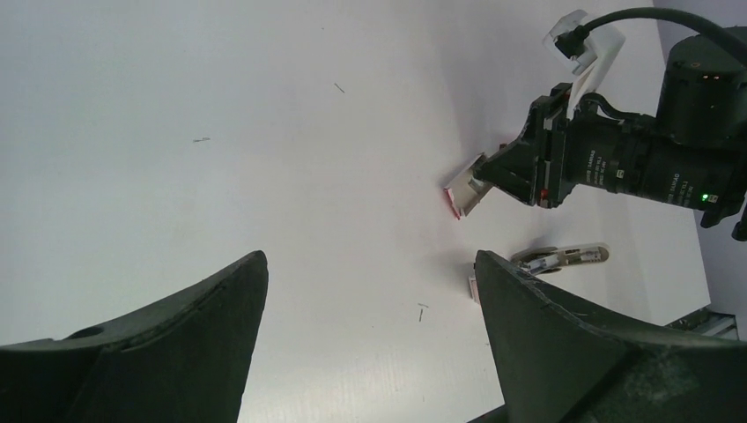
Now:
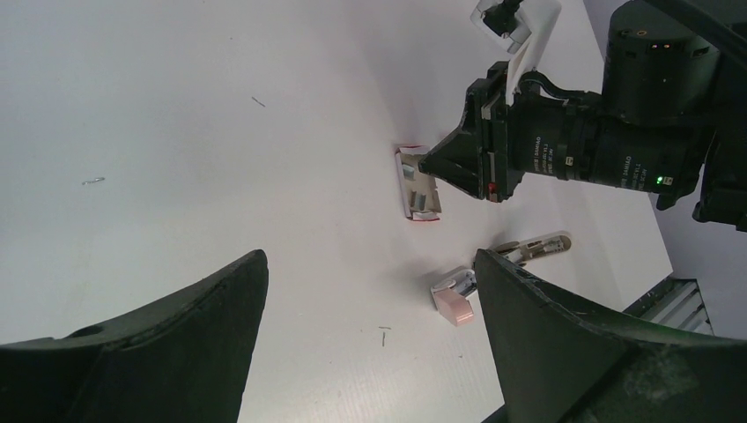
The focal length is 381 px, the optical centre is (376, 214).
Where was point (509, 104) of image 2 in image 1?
[569, 118]
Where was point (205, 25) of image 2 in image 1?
[302, 15]
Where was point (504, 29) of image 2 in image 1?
[573, 52]
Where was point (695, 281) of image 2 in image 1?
[733, 317]
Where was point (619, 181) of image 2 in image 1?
[666, 197]
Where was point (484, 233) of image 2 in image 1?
[524, 235]
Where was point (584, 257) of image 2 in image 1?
[619, 271]
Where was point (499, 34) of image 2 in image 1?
[568, 57]
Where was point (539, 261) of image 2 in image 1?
[573, 268]
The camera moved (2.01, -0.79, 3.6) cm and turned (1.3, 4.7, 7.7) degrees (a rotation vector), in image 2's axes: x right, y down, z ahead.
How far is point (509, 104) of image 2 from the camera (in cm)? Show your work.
In image 1: (569, 118)
Lens distortion: small
Corrected for the turn = (569, 118) rotated by (-1.3, -4.7, -7.7) degrees = (517, 108)
Shift in x = 517 − 509 = 8 px, too small to triangulate
Depth ≈ 26.8 cm
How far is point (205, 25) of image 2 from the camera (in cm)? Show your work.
In image 1: (302, 15)
Lens distortion: small
Corrected for the turn = (302, 15) rotated by (-1.3, -4.7, -7.7) degrees = (244, 35)
Shift in x = 244 − 205 = 39 px
Pixels from centre = 244 − 376 = -132 px
Depth = (focal length × move right − pixels from centre × move ahead) ÷ shift = (381 × 2.01 − (-132) × 3.6) ÷ 39 = (765.81 − (-475.2)) ÷ 39 = 1241.01 ÷ 39 = 31.8 cm
